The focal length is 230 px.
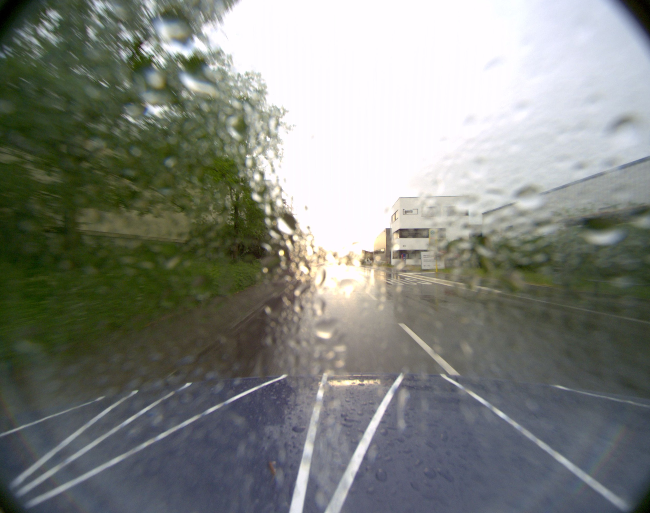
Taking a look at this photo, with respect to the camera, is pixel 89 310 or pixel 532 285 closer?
pixel 89 310

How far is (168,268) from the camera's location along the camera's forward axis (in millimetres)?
8186

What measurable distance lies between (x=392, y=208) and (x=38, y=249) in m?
49.0

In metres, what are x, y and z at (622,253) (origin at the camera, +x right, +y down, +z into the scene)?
(11.20, -0.22, 8.62)

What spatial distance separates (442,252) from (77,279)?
77.6 ft

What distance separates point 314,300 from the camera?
357 inches

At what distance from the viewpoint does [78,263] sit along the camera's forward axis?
4842 millimetres

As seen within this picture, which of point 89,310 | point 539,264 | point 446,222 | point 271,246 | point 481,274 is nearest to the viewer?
point 89,310

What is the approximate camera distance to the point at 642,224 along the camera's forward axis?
662cm

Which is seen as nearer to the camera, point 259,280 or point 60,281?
point 60,281

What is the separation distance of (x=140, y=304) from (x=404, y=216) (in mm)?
39994

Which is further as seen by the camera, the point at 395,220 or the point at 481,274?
the point at 395,220

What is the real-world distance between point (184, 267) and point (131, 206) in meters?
3.96

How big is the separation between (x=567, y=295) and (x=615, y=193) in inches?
371

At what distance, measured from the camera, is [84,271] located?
19.1 feet

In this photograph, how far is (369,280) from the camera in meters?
16.1

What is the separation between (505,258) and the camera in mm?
15474

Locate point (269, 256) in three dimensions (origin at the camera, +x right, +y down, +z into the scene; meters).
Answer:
(-5.15, -0.21, 20.59)

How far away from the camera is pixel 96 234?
9.22 metres

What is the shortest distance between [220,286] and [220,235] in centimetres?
556

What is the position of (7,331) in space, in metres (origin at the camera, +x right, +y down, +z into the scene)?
(-4.34, 0.99, 3.11)

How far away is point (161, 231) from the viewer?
12455 millimetres

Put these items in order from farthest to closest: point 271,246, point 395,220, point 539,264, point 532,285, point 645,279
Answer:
1. point 395,220
2. point 271,246
3. point 539,264
4. point 532,285
5. point 645,279
